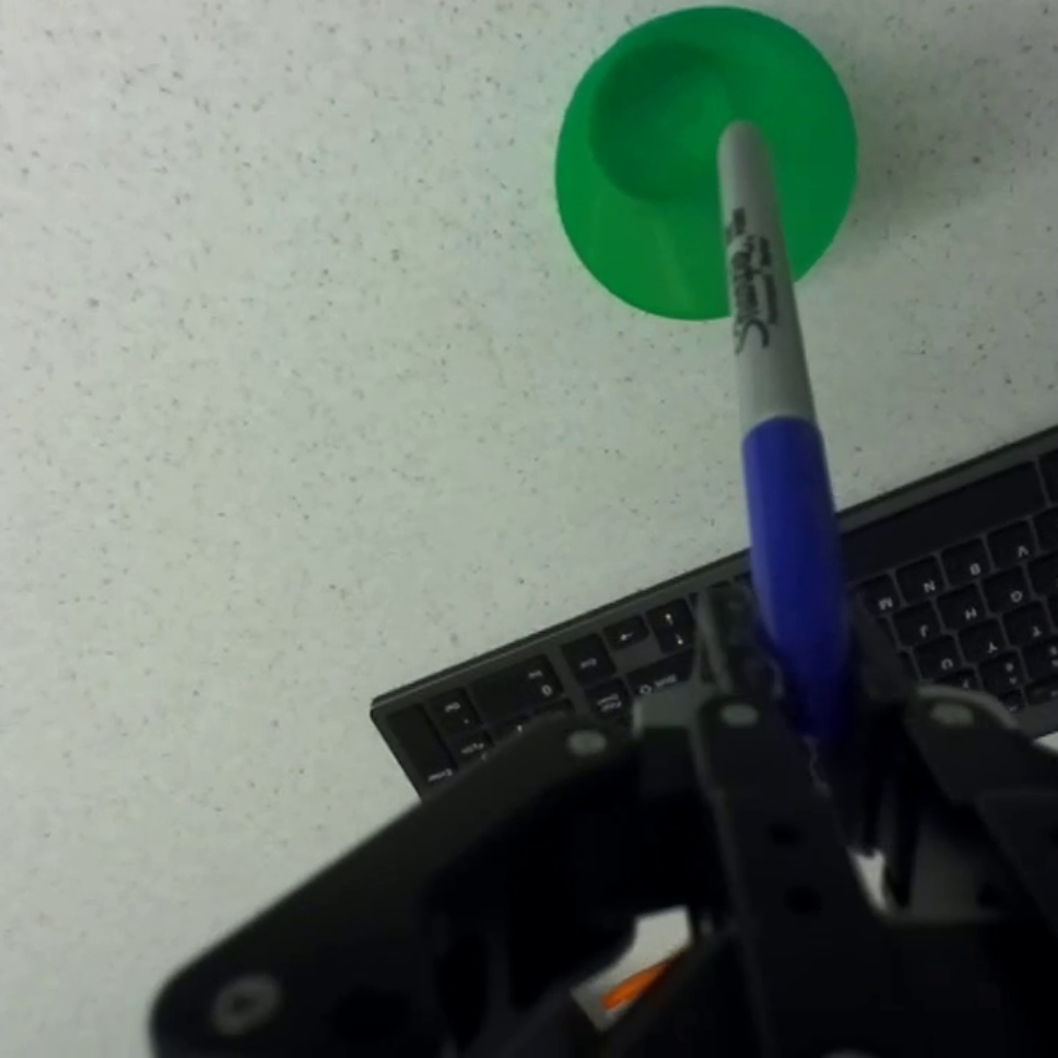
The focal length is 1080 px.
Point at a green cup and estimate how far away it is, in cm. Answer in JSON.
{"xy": [709, 68], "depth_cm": 28.1}
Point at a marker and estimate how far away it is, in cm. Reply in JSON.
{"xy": [786, 465], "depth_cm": 16.6}
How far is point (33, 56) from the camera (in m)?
0.320
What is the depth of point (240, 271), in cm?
35.7
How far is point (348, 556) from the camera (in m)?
0.414
